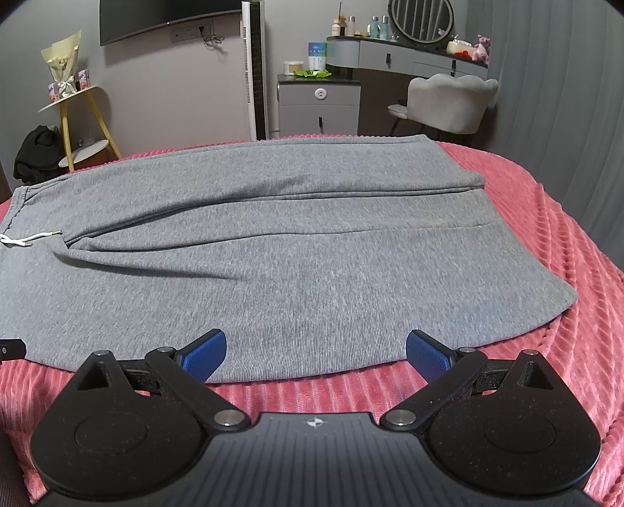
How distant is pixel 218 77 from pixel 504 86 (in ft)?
5.592

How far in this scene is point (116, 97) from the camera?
138.1 cm

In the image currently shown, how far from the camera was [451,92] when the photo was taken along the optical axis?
1.049m

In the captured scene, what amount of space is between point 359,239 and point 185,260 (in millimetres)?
199

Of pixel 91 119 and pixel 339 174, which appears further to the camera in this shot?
pixel 91 119

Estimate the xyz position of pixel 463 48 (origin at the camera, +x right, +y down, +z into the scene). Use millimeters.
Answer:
(903, -1325, 1241)

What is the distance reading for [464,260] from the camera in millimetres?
309

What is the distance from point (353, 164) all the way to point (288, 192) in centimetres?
13.0

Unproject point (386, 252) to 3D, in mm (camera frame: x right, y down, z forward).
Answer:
(79, -13, 320)

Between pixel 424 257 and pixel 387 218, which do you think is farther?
pixel 387 218

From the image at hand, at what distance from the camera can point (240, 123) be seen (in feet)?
5.728

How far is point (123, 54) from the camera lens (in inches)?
47.00

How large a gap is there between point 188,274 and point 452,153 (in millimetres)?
582

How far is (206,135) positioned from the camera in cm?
174.9

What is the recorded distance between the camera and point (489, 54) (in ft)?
3.708

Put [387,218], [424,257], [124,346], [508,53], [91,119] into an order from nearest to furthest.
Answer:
[124,346]
[424,257]
[387,218]
[508,53]
[91,119]

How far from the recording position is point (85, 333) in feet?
0.743

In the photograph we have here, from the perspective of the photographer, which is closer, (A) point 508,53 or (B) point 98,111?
(A) point 508,53

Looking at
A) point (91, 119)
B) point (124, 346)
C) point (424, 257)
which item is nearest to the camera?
point (124, 346)

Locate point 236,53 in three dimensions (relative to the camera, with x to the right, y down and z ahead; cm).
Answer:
(-49.8, -131.3, 140.6)

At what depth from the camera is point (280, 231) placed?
344mm

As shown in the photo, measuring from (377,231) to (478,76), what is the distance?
1.573 metres

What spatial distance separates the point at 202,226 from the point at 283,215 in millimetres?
106
